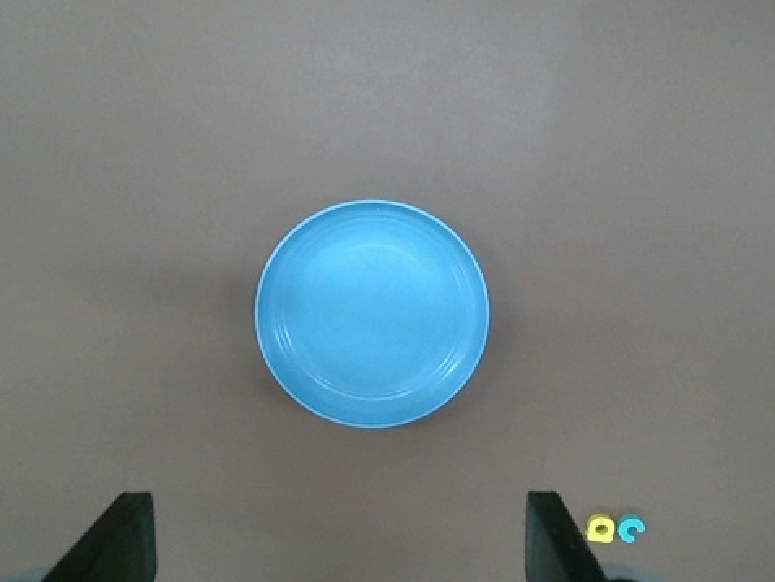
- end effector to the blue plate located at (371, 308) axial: 38.7 cm
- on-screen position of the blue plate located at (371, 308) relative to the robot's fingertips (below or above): above
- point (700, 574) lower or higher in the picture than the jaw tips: lower
